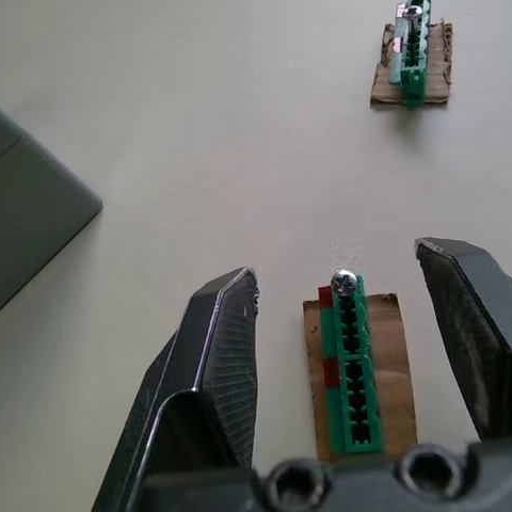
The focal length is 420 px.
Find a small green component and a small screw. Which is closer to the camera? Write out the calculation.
Small green component: at (410, 42), depth ≈ 16.6 cm
Small screw: at (344, 282), depth ≈ 12.9 cm
Comparison: 12.9 < 16.6
Closer: small screw
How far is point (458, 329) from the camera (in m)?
0.078
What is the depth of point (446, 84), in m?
0.172
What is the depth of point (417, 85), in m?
0.161
